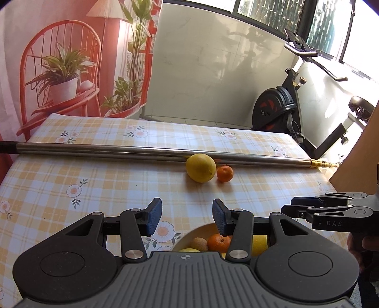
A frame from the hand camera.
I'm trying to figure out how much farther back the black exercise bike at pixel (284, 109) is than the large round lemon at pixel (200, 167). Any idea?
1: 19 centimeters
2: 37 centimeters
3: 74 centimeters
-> 3: 74 centimeters
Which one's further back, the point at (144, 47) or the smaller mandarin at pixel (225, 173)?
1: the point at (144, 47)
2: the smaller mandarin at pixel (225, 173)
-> 1: the point at (144, 47)
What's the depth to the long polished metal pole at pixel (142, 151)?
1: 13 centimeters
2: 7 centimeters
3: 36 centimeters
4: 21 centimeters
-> 3: 36 centimeters
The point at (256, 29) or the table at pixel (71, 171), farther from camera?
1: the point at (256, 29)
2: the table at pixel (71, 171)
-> 1: the point at (256, 29)
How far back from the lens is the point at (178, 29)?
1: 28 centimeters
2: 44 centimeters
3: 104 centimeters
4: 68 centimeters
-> 3: 104 centimeters
